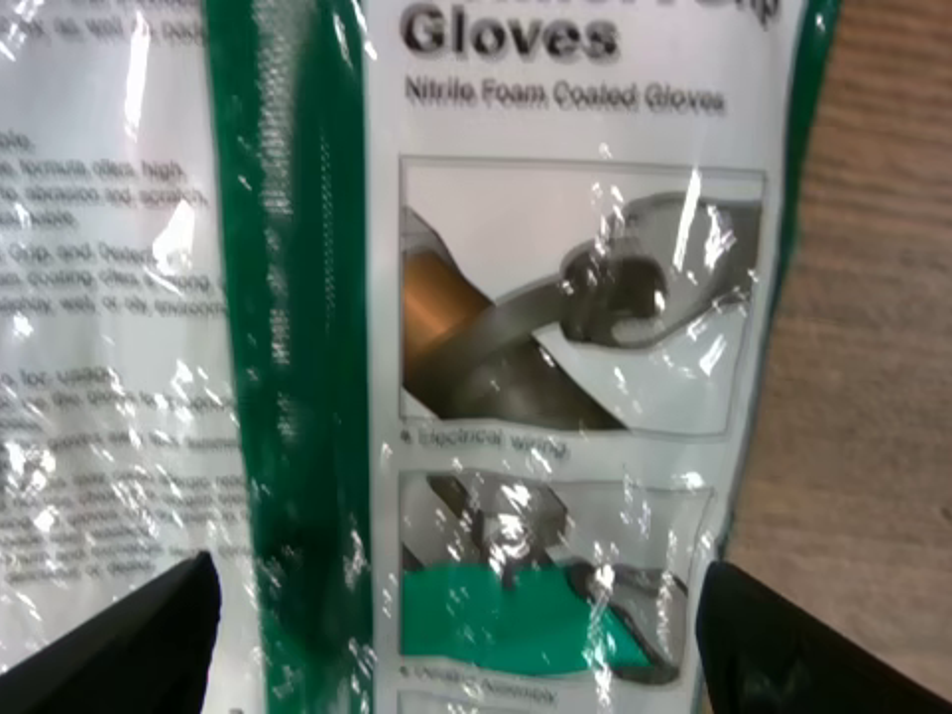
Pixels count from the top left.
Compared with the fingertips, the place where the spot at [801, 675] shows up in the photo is lower.
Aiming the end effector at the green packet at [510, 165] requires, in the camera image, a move up.
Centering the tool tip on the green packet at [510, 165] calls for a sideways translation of 0.8 centimetres right.
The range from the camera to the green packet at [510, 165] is 9.6 centimetres.
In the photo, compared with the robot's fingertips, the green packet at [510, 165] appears higher.
